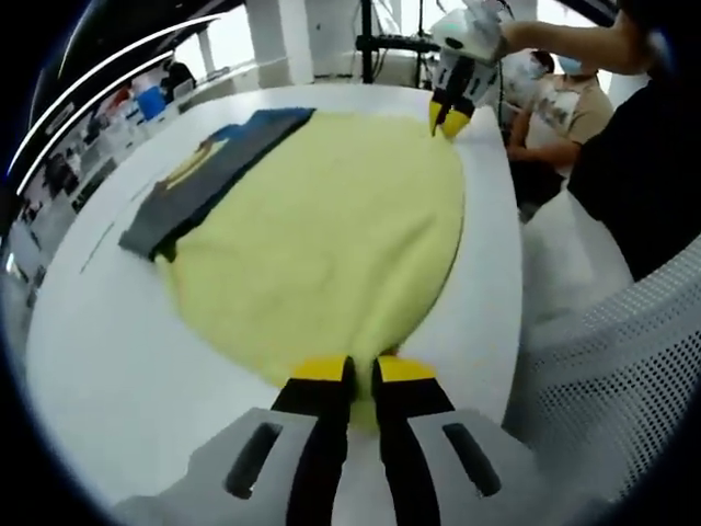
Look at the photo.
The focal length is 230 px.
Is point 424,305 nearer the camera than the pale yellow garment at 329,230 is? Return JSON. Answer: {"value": true}
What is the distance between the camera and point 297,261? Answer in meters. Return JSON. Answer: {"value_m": 0.16}
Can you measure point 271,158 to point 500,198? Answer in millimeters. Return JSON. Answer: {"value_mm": 263}
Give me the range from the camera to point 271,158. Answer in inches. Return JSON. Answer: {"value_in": 10}
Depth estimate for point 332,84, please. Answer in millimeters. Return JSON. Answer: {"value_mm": 497}
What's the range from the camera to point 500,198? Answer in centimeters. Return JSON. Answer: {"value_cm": 20}
